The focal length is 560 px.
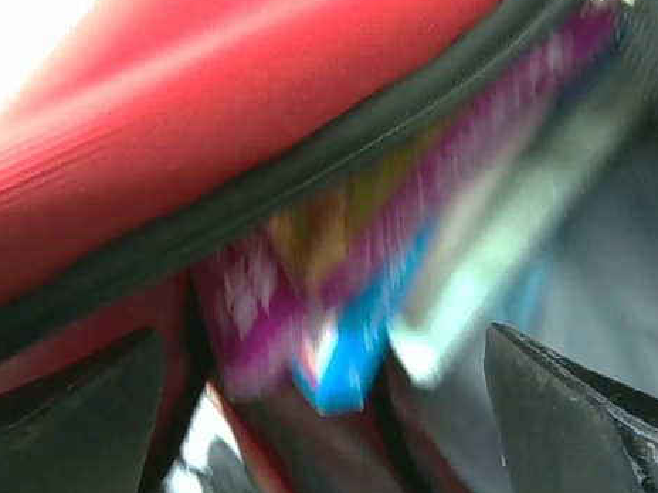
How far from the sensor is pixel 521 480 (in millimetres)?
118

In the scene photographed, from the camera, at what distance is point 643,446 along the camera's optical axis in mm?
73

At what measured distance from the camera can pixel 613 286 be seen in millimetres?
226

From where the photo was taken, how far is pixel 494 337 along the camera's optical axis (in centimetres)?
13.9

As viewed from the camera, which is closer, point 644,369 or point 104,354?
point 104,354

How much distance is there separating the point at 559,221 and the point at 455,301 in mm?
59

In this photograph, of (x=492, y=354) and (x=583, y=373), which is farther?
(x=492, y=354)

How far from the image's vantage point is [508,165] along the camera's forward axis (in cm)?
25.3

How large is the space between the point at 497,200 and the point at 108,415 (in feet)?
0.648

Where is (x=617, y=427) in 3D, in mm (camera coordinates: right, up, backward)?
(42, -26, -80)

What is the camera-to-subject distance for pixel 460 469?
0.889 feet

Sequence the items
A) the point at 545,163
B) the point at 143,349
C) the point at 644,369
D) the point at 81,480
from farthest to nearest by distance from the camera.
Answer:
the point at 545,163
the point at 644,369
the point at 143,349
the point at 81,480

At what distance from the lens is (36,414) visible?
0.276 feet

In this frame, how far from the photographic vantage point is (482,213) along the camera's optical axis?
25.8 centimetres

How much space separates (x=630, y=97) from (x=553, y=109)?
31 millimetres

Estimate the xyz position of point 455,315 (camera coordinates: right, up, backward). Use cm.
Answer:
(6.1, -3.3, -26.6)

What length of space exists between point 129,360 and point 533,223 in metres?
0.191

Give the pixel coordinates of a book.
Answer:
(329, 275)
